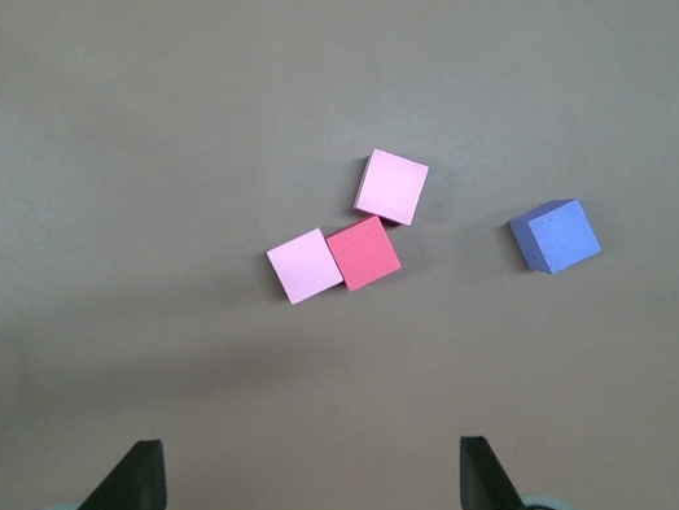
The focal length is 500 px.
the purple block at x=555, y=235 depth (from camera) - 0.515 metres.
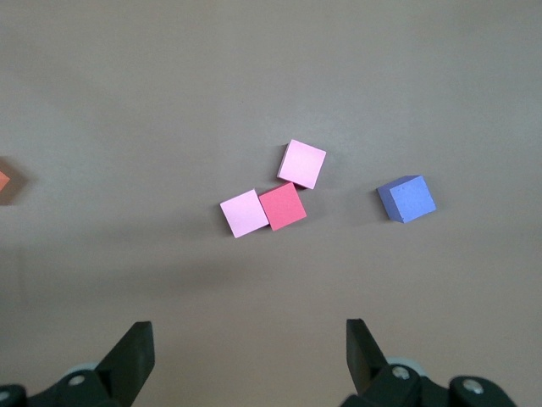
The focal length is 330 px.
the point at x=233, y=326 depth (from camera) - 0.594 metres.
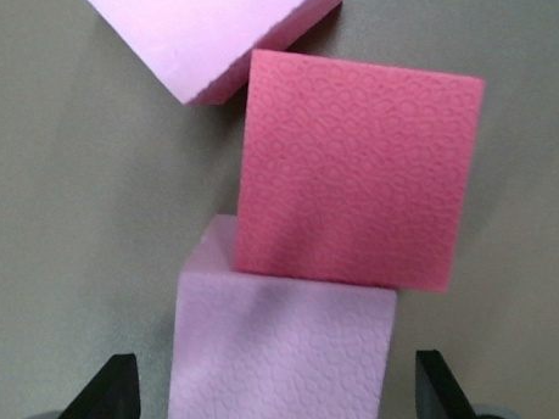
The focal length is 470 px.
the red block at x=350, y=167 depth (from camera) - 0.120 metres.
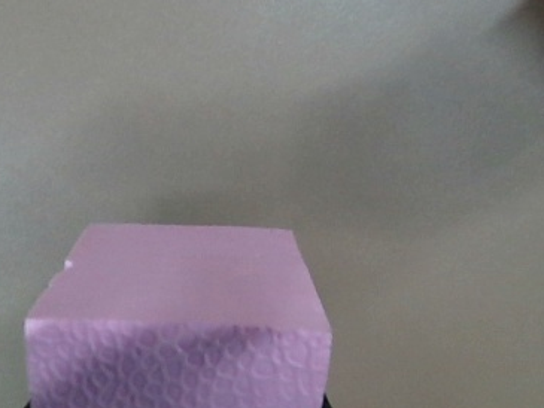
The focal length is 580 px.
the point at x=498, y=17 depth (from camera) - 0.255 metres.
